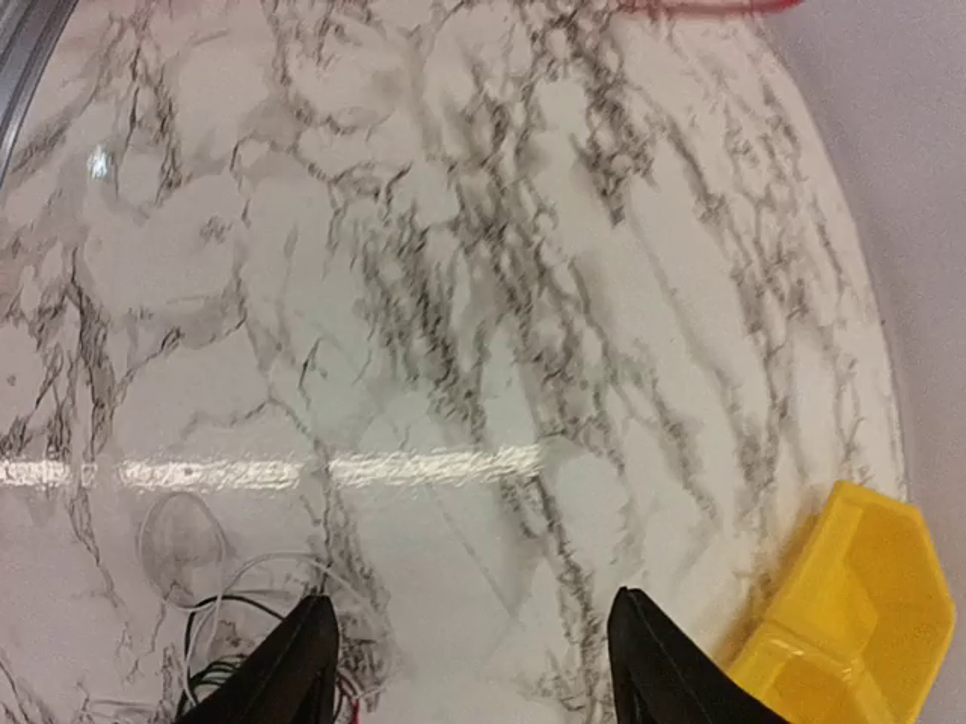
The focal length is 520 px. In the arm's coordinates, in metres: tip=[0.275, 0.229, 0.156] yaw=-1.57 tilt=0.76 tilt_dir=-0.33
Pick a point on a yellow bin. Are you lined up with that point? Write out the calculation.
Yellow bin: pixel (853, 664)
Where the gripper would land if lowered vertically: (379, 547)
Offset right in the picture ≈ 0.248 m
Offset up in the picture ≈ -0.091 m
Picture right, in the arm's axes = (cos(yaw), sin(yaw)) = (cos(-1.57), sin(-1.57)) = (0.001, -1.000)
Picture up, in the arm's axes = (-sin(yaw), cos(yaw)) = (1.000, 0.001)
Move = offset right × picture right + offset up × picture up = 0.248 × (0.001, -1.000) + (-0.091) × (1.000, 0.001) = (-0.091, -0.248) m
Goal = tip + move = (0.275, 0.229) + (-0.091, -0.248) = (0.184, -0.019) m
Distance to move = √((-0.091)² + (-0.248)²) = 0.264 m
Lined up (within 0.02 m)? 0.264 ≥ 0.02, so no
